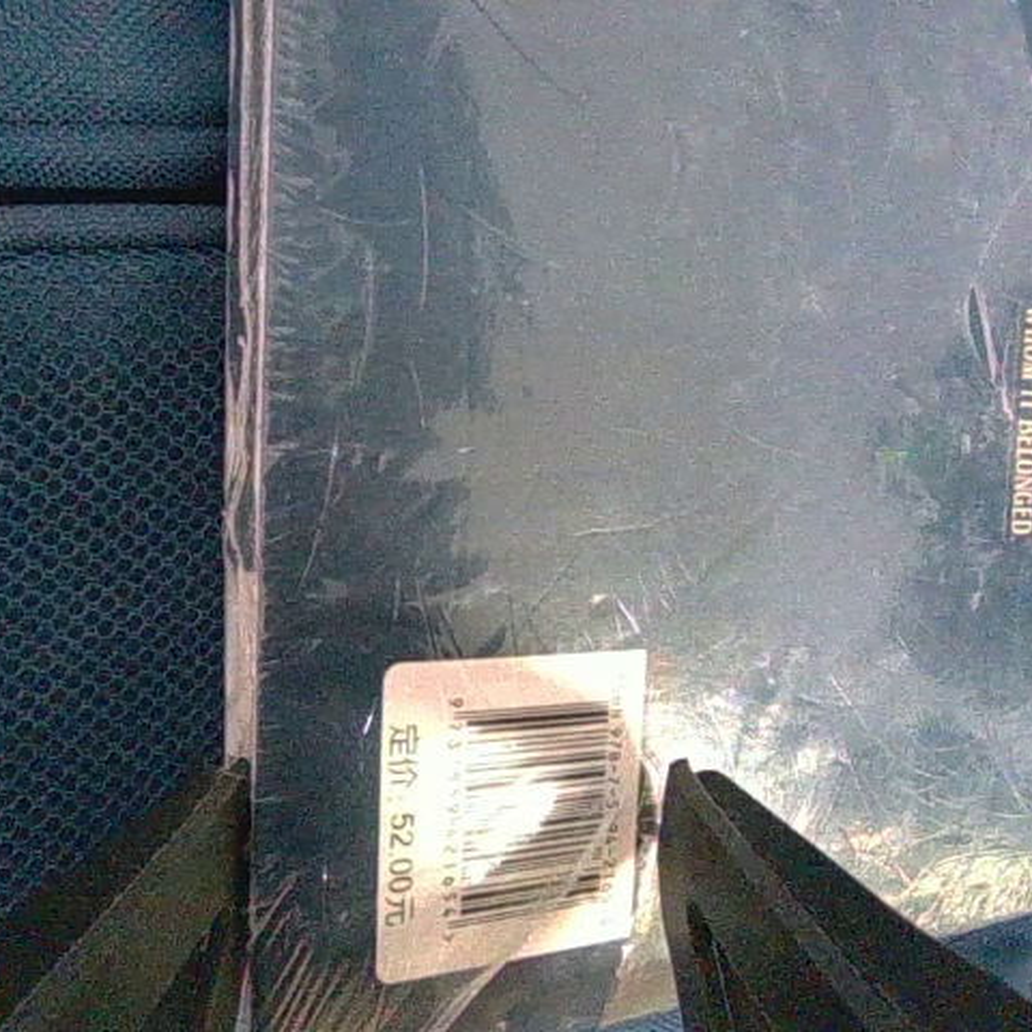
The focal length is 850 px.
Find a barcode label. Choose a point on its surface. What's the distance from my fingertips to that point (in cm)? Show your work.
Where the fingertips would meet: at (461, 814), depth ≈ 9.6 cm
Barcode label: at (508, 753), depth ≈ 9.4 cm
Forward = object depth - fingertip depth = 9.4 - 9.6 = -0.2 cm
Right of the fingertips ≈ 0.5 cm
Down from the fingertips ≈ -0.7 cm
Distance = sqrt(forward^2 + right^2 + down^2) = sqrt((-0.2)^2 + 0.5^2 + (-0.7)^2) = 0.9 cm
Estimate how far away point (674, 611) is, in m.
0.101
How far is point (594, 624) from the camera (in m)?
0.097
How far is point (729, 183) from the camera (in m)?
0.103
